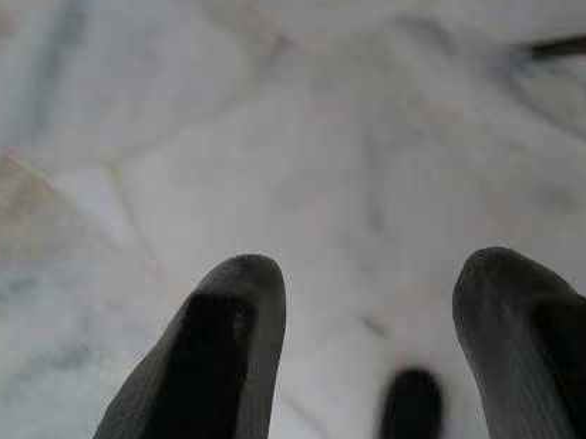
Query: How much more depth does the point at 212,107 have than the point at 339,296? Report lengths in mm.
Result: Close to 124 mm.
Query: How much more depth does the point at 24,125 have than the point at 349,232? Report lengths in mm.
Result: Close to 140 mm.
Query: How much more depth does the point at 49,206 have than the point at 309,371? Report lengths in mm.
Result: Close to 129 mm.
